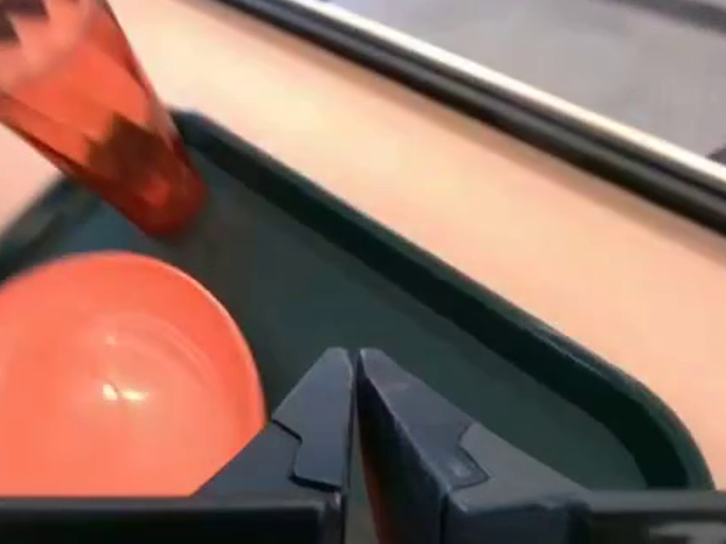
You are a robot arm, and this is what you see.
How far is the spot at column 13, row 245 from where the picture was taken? 41.7 cm.
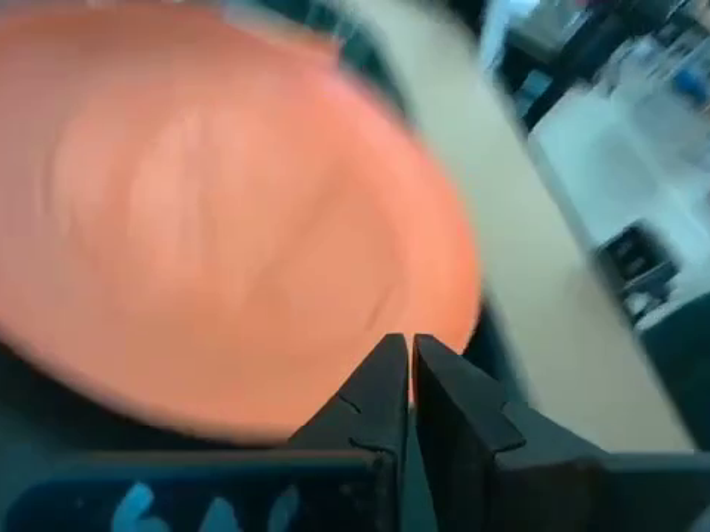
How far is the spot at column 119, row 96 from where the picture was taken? 24.7 cm.
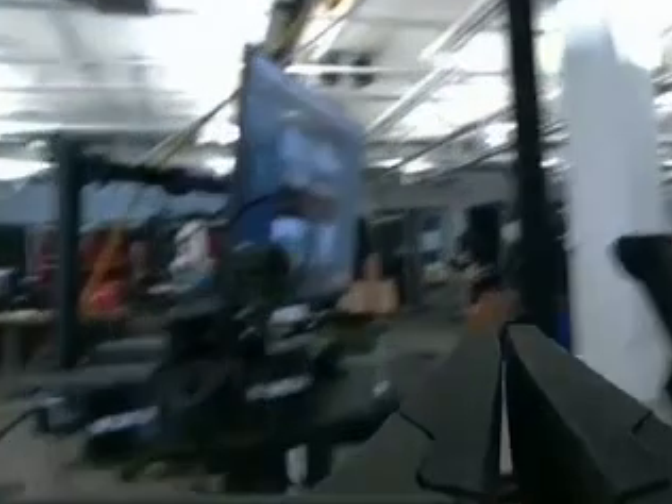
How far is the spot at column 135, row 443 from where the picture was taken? 59.7 cm.
